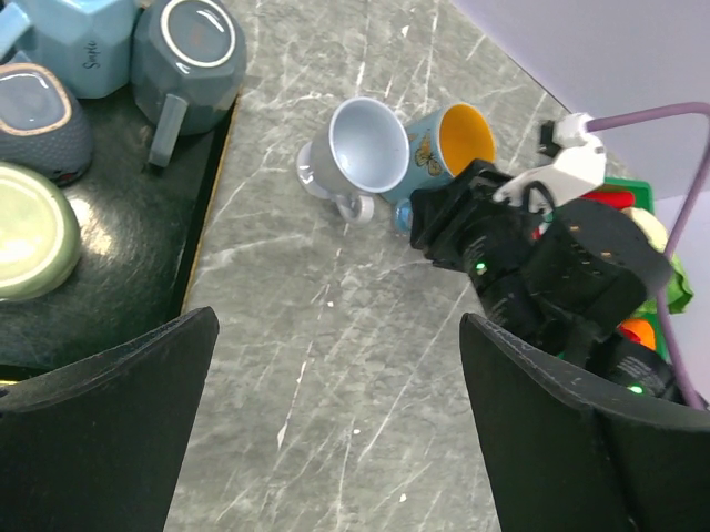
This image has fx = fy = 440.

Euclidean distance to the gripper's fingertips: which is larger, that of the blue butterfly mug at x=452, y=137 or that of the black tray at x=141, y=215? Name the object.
the blue butterfly mug
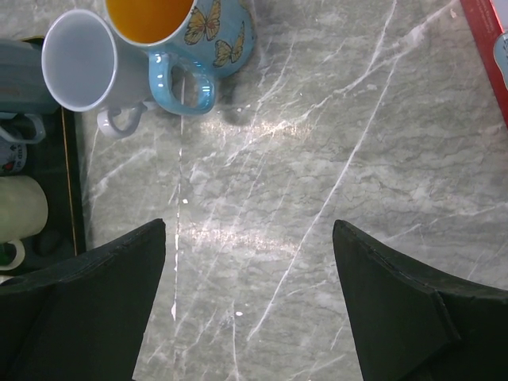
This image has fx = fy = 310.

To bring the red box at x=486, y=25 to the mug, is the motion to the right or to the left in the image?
left
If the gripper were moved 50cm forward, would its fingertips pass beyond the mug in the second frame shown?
yep
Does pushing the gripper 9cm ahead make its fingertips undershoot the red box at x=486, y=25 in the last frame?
yep
